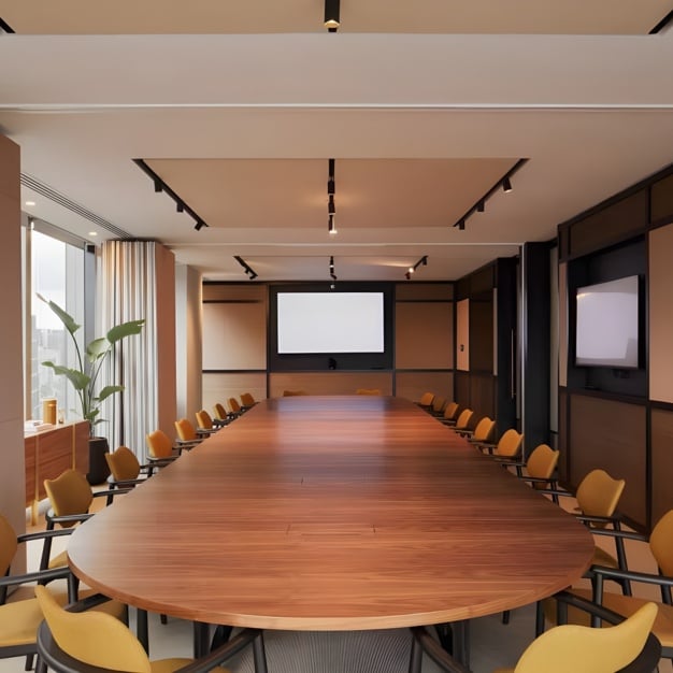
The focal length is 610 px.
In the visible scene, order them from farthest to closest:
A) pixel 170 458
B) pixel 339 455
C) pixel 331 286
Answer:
pixel 331 286, pixel 170 458, pixel 339 455

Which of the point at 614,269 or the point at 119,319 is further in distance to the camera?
the point at 119,319

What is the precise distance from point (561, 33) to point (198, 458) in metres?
2.87

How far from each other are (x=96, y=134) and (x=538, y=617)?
3562mm

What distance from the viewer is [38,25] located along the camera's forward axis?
8.03 feet

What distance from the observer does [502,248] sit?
27.2ft

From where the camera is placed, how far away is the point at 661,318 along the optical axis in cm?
461

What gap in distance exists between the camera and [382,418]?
17.8ft

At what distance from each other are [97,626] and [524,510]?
5.42 ft

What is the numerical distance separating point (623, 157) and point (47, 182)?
172 inches

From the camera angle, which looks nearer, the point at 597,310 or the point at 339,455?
the point at 339,455

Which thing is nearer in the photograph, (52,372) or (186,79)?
(186,79)

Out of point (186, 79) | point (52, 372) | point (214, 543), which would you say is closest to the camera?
point (214, 543)

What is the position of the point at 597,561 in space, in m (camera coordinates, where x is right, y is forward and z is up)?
(1.22, 2.84, -1.05)

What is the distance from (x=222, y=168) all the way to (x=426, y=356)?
8552mm

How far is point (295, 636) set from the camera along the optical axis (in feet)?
9.73

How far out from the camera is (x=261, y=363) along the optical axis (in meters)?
12.5

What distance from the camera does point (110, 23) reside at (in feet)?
7.98

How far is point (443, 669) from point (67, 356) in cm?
695

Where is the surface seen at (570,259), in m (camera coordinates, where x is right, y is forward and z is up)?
(2.46, 6.38, 0.81)

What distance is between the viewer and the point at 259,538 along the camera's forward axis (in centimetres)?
209

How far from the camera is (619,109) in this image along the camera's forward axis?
3209 millimetres

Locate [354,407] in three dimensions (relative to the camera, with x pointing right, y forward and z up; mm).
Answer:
(187, 6383, -752)
